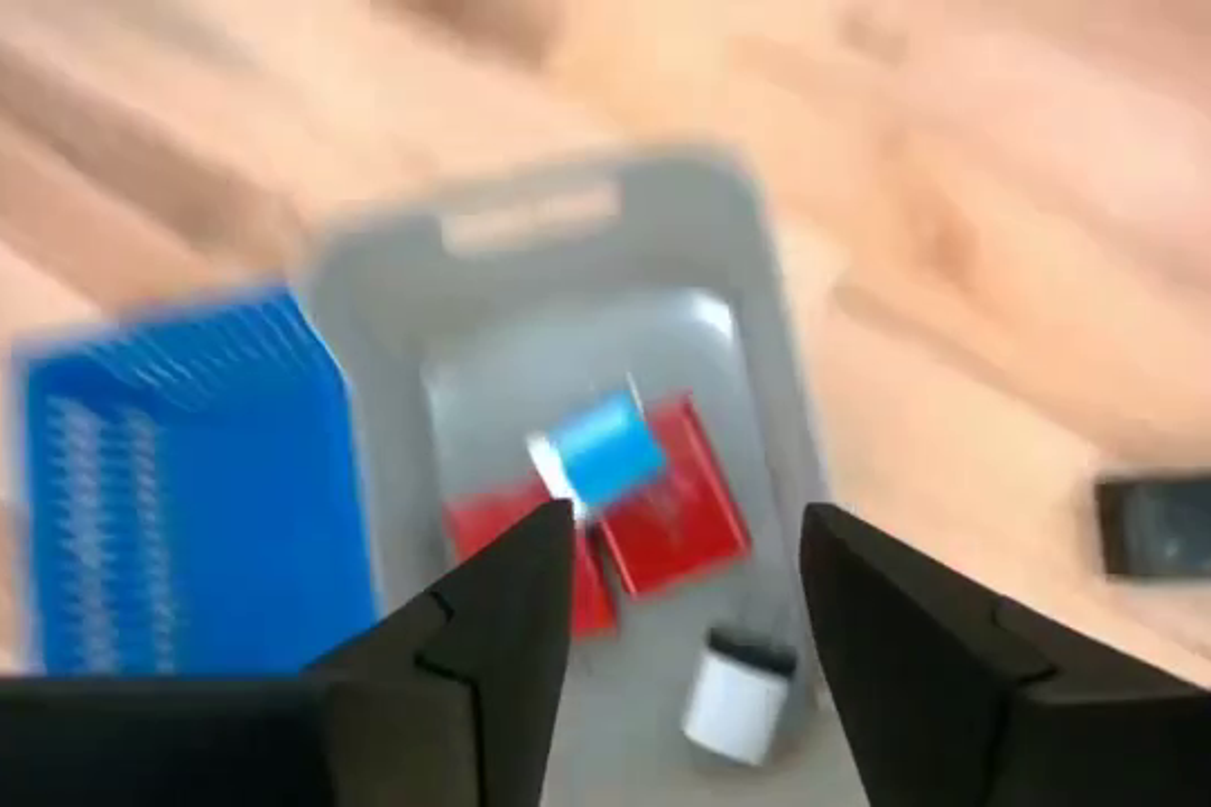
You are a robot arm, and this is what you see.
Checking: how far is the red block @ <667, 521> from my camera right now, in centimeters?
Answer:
approx. 24.1 centimeters
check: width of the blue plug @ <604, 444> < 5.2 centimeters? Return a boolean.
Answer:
true
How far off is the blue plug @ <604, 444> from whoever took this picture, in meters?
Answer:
approx. 0.217 meters
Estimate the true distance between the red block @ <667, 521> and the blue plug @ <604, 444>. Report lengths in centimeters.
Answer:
approx. 4.1 centimeters
